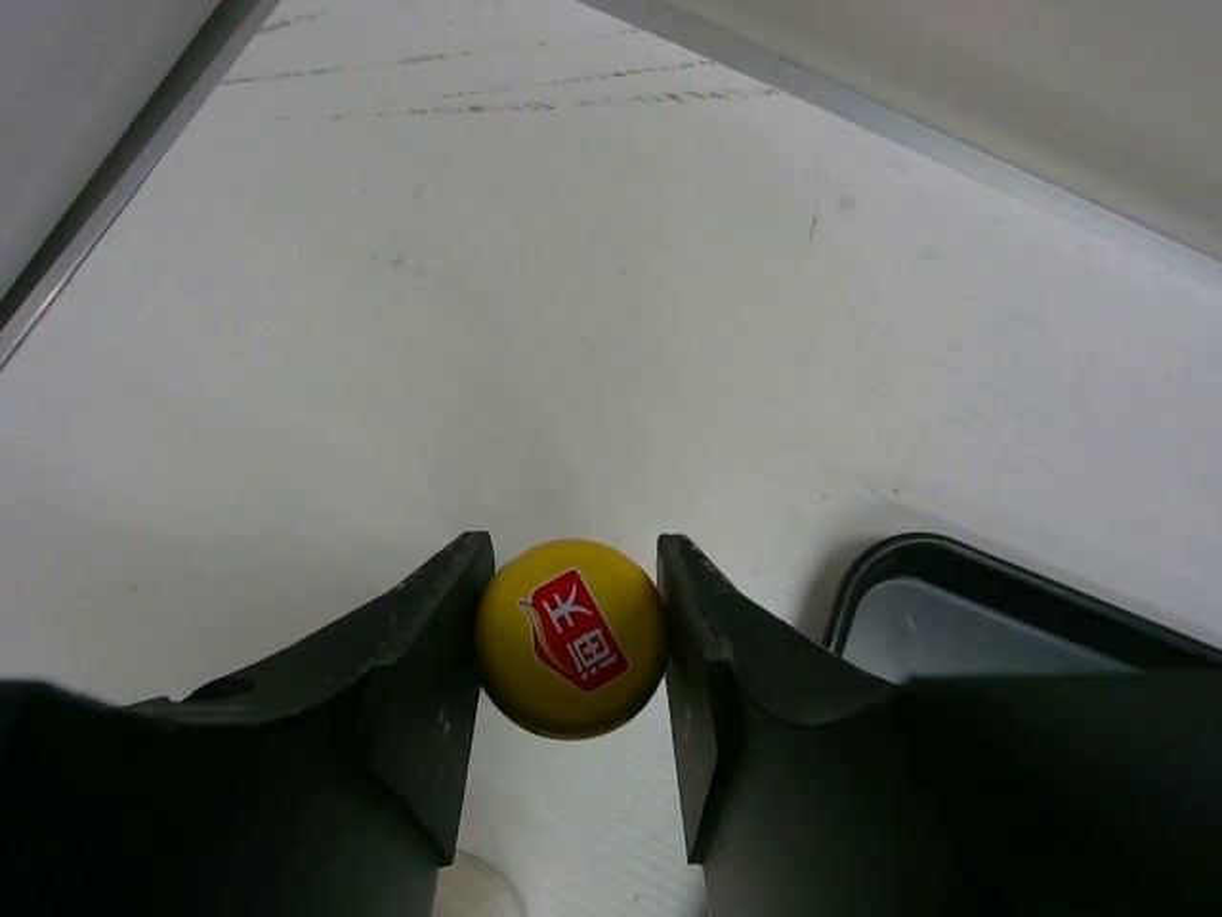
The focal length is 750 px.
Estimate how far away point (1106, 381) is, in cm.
35.5
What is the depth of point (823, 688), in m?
0.07
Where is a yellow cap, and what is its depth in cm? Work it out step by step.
Pixel: (569, 625)
Edge pixels: (570, 539), (570, 736)
Span in the image = 736 − 539 = 197 px
Actual span ≈ 3.2 cm
Depth = focal length × actual span / span in the image = 750 × 3.2 / 197 = 12.2 cm
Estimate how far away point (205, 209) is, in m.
0.34
